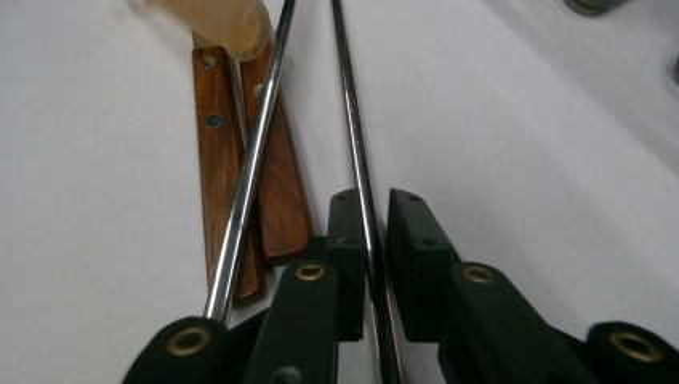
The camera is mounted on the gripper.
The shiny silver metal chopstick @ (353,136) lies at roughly 12 centimeters from the camera.
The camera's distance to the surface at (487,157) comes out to 12 centimeters.
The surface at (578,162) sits 12 centimeters from the camera.
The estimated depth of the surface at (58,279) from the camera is 10 centimeters.
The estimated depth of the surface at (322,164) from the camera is 12 centimeters.
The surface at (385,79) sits 13 centimeters from the camera.
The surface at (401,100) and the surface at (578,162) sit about 6 centimeters from each other.
